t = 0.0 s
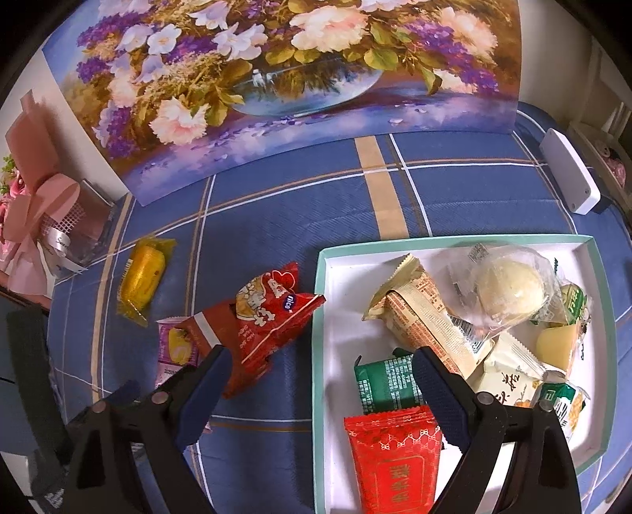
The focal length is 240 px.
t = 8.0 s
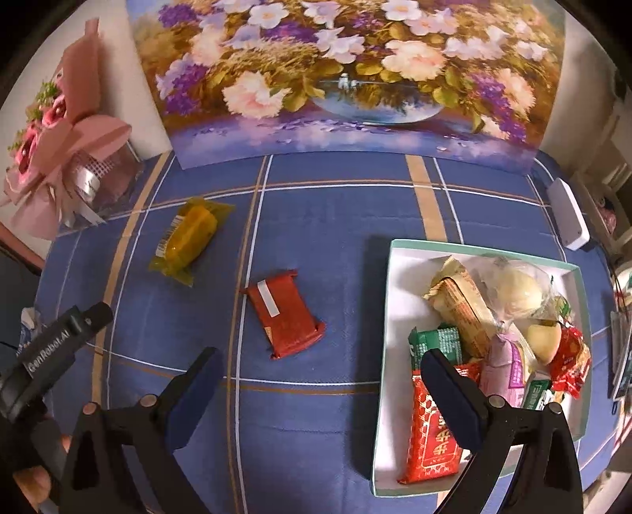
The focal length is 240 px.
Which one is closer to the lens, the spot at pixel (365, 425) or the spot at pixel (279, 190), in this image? The spot at pixel (365, 425).
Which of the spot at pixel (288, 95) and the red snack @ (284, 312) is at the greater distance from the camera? I'd go with the spot at pixel (288, 95).
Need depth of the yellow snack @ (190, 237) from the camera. Depth: 0.233 meters.
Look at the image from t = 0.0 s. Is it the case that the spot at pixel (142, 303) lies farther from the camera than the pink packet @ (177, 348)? Yes.
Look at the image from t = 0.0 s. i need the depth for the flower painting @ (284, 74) Estimated at 0.187 meters.
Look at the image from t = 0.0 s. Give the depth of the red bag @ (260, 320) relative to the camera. Its depth is about 0.159 meters.
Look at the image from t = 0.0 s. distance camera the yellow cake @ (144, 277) 0.222 meters.
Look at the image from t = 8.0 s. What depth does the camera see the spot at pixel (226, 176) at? I'd say 0.310 meters.
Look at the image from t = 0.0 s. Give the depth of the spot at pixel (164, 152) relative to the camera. 0.247 meters.
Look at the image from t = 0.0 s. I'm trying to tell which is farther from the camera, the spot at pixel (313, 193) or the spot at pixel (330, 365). It would be the spot at pixel (313, 193).
